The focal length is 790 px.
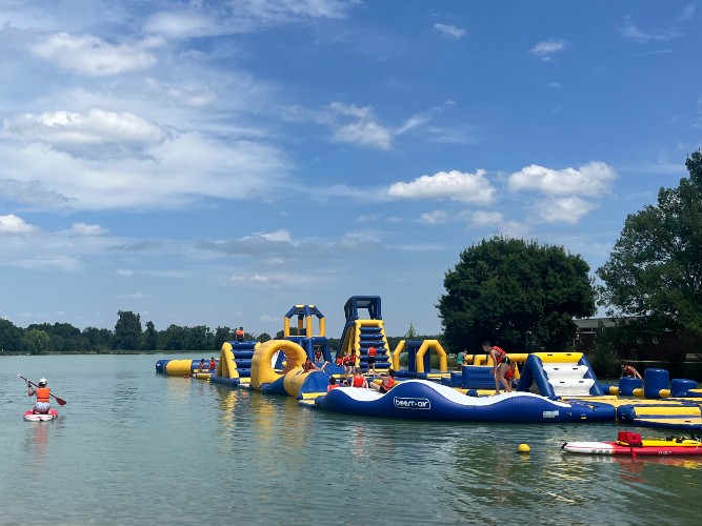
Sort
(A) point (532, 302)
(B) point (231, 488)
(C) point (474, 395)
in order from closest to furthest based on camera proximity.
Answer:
(B) point (231, 488) < (C) point (474, 395) < (A) point (532, 302)

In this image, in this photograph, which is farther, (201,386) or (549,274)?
(549,274)

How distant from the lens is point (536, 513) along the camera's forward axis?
41.9ft

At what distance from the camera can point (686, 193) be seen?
52.7 metres

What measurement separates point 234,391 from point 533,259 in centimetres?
3624

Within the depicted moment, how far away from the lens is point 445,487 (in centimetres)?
1497

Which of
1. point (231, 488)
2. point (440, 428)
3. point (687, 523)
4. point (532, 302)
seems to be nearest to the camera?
point (687, 523)

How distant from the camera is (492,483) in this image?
15328 mm

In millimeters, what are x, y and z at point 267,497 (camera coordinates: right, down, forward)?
(-1506, 4229, 14155)

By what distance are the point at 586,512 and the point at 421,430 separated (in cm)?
1064

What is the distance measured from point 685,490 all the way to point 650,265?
39214 mm

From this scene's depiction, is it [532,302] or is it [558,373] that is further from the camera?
[532,302]

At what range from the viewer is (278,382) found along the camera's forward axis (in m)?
37.2

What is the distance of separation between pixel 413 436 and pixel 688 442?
278 inches

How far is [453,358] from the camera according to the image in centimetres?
7902

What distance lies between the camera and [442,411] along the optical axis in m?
25.2

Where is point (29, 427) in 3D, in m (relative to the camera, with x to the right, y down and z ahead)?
(-10.64, 5.47, 25.56)

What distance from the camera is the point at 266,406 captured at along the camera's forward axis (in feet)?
105

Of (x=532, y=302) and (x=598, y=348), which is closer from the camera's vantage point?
(x=598, y=348)

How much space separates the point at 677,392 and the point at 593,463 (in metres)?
12.8

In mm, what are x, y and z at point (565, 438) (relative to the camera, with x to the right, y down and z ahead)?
(5743, 4705, 21504)

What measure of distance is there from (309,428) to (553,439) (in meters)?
7.30

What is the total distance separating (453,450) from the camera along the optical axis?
767 inches
